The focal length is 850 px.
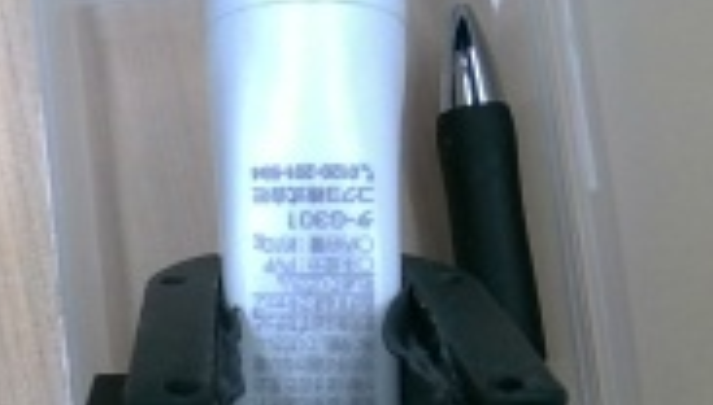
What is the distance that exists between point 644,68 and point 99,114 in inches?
3.43

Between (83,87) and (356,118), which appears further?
(83,87)

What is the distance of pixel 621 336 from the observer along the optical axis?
0.453ft

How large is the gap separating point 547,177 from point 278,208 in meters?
0.064

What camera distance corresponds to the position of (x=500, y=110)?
0.427ft

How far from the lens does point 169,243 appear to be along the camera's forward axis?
134mm

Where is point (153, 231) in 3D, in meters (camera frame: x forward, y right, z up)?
(0.134, -0.033, -0.005)

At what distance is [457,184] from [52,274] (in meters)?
0.065

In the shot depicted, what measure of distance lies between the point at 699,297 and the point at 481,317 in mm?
68

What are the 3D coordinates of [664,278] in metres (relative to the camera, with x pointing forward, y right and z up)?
(0.140, 0.047, -0.012)

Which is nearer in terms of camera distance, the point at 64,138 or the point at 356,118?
the point at 356,118

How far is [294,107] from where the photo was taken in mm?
89

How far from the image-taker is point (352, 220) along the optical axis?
0.089 m

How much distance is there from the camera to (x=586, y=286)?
138 millimetres

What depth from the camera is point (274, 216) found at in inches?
3.48

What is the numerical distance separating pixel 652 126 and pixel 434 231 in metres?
0.038

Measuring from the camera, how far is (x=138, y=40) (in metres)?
0.137

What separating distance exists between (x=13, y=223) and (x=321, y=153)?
0.068 metres

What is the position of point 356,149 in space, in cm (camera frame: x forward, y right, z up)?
(9.0, 0.0, 0.5)

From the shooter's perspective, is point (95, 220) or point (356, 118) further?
point (95, 220)

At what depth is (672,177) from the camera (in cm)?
14.2
